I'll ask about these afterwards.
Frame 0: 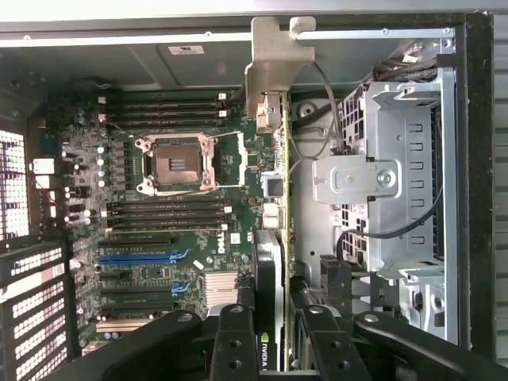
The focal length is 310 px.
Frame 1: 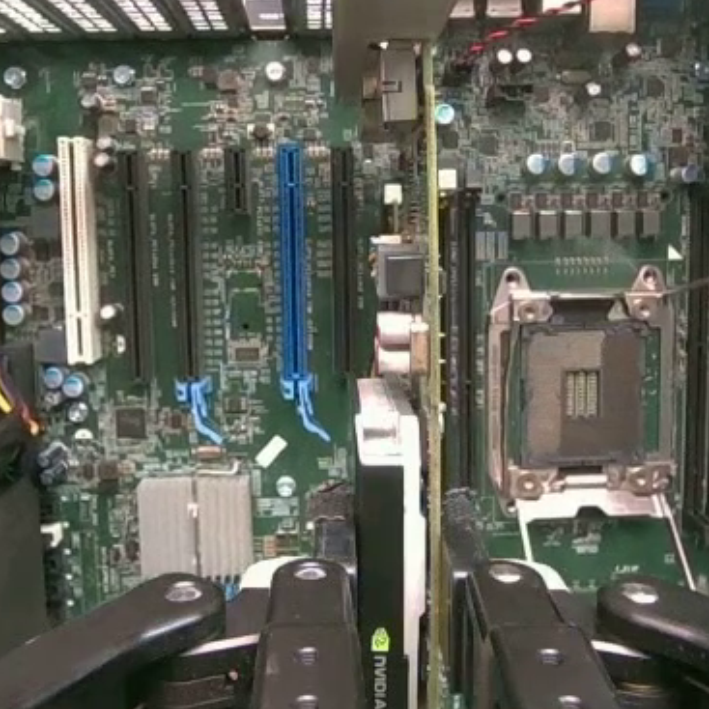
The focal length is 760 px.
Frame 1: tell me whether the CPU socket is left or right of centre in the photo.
right
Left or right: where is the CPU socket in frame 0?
left
